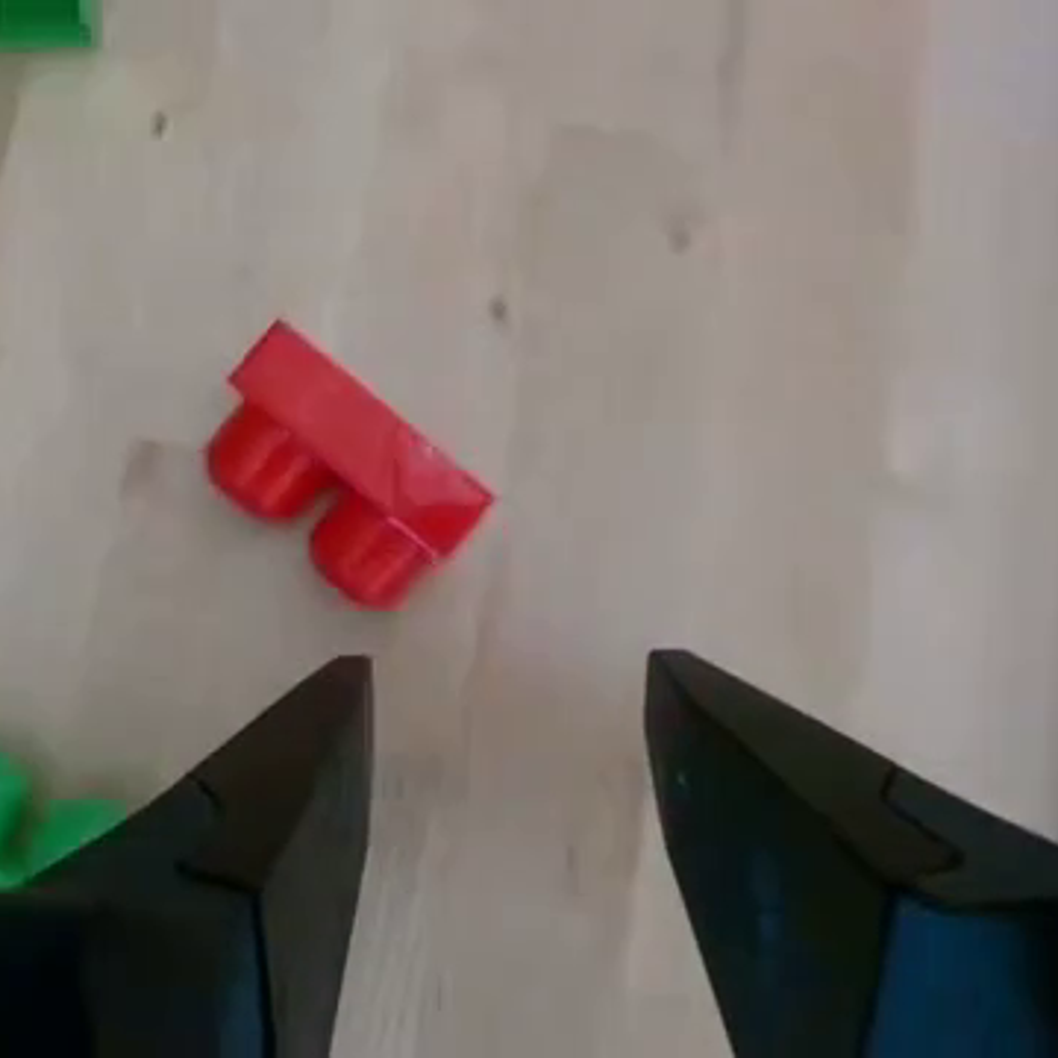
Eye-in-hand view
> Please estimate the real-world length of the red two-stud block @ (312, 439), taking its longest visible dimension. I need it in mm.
About 58 mm
